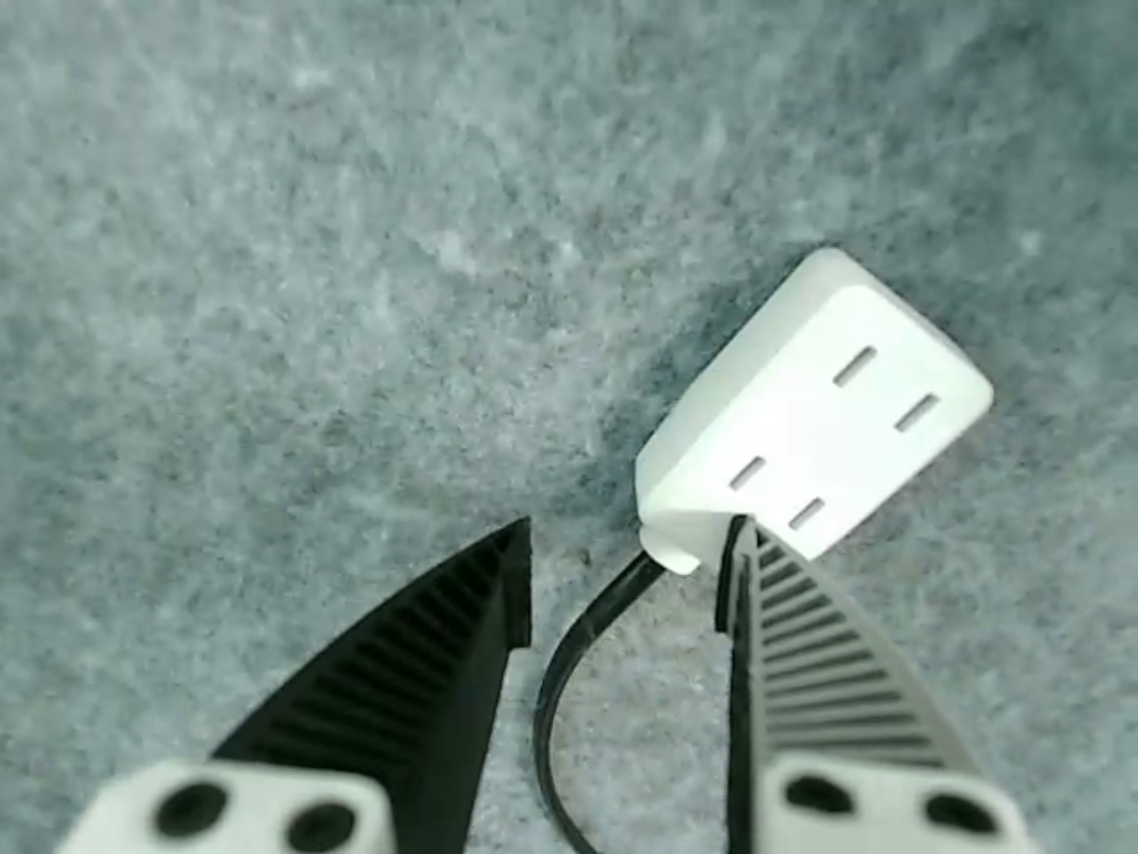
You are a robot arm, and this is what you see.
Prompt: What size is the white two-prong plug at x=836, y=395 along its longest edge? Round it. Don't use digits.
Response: six centimetres

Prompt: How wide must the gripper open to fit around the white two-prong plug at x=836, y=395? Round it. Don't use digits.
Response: four centimetres

